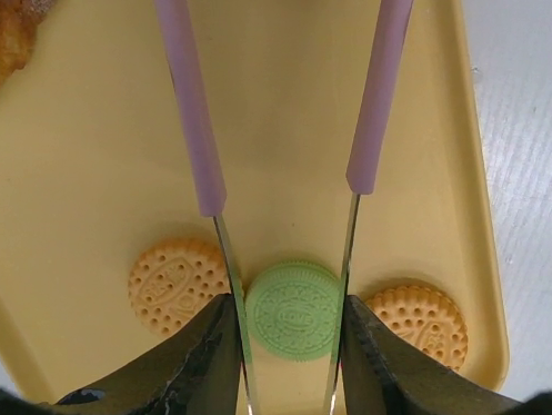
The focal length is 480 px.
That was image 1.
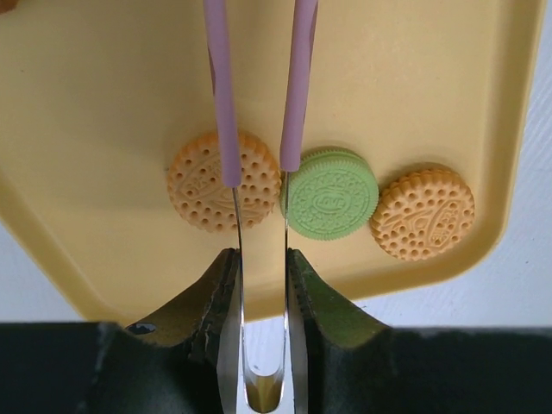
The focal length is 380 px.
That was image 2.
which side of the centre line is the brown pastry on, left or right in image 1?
left
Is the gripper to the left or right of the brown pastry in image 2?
left
